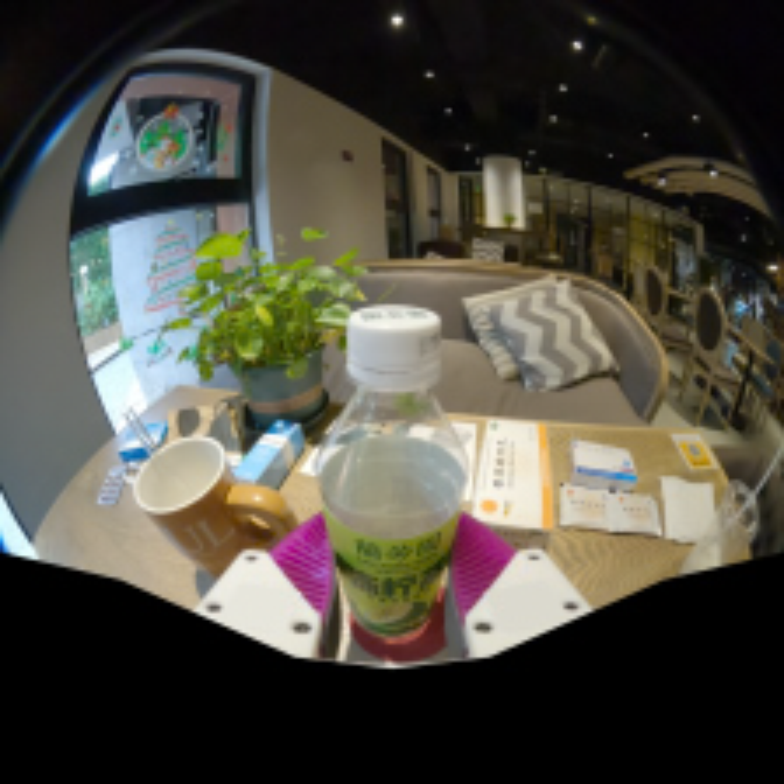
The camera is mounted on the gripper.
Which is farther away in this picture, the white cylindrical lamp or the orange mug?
the white cylindrical lamp
